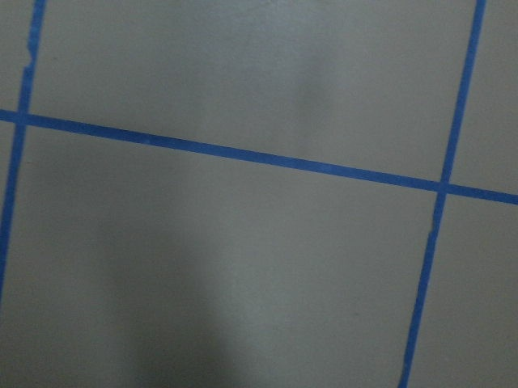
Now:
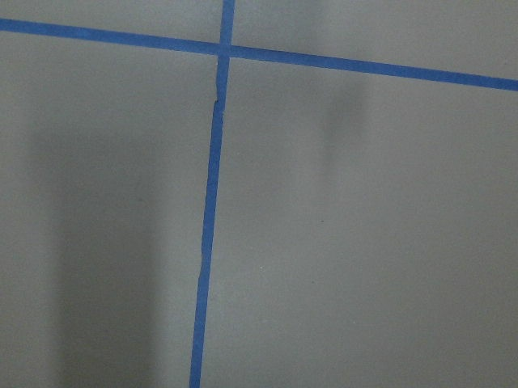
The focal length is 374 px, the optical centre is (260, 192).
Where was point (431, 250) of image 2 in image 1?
out of view
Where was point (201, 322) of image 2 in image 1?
out of view
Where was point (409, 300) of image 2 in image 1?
out of view
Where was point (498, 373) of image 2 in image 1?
out of view
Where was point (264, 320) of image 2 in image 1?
out of view
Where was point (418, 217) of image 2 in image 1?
out of view
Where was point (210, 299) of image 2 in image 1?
out of view
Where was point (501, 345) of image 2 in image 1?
out of view
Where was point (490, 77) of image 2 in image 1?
out of view
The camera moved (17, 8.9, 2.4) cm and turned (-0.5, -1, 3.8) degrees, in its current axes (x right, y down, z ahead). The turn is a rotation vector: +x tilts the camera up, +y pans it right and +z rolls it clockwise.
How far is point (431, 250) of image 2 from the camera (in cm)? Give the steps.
Same point in image 1: out of view, so can't triangulate
Depth ≈ 36.0 cm
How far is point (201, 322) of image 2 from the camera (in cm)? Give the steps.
Same point in image 1: out of view, so can't triangulate
Depth ≈ 34.9 cm
